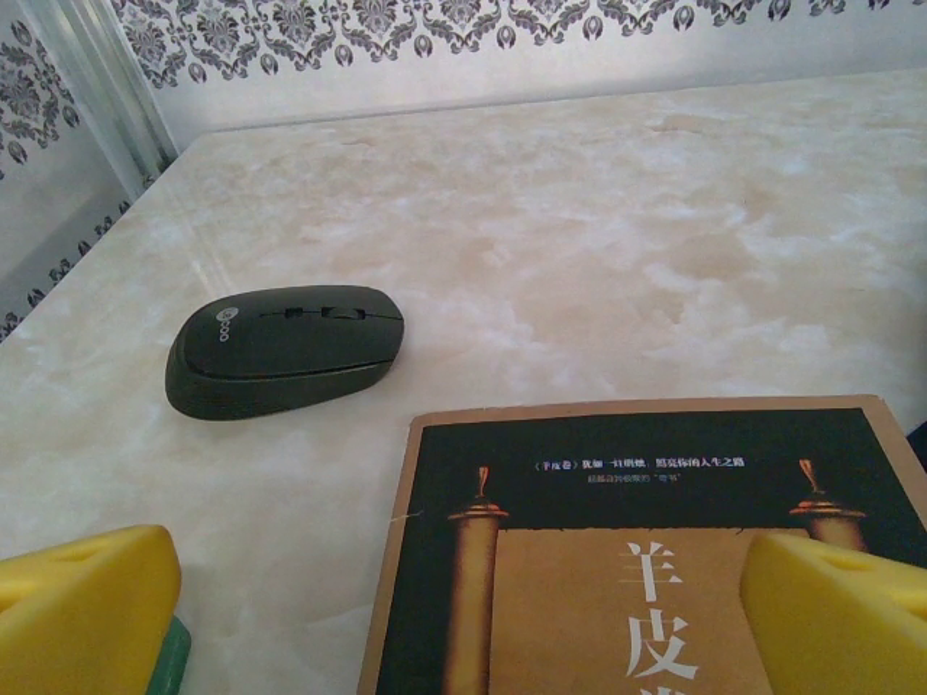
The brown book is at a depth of 0.15 m.
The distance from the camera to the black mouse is 0.22 m.
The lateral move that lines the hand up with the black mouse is 0.07 m left.
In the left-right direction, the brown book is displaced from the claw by 0.05 m right.
